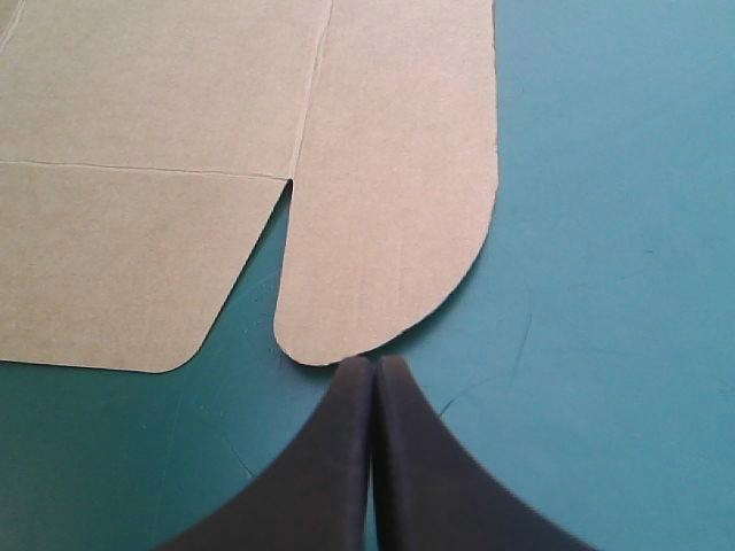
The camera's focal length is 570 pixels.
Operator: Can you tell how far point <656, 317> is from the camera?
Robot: 229 mm
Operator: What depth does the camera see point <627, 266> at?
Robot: 239 mm
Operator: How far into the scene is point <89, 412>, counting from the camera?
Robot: 228 mm
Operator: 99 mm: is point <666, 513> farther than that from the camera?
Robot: yes
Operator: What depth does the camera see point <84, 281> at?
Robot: 250 mm
